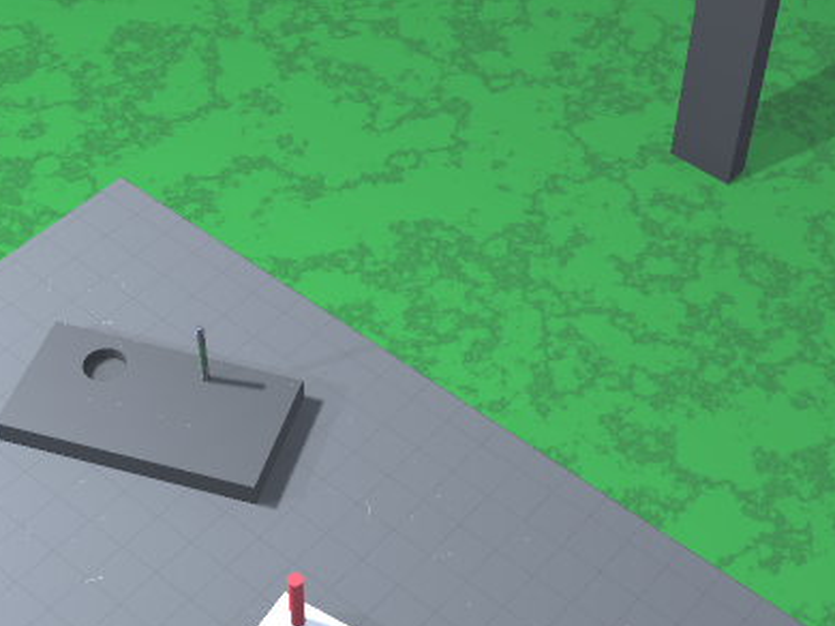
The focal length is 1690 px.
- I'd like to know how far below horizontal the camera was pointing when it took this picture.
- roughly 48 degrees
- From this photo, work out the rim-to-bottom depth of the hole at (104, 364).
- roughly 11 mm
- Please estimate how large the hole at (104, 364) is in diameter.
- roughly 32 mm
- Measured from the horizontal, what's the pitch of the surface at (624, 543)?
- roughly 0 degrees
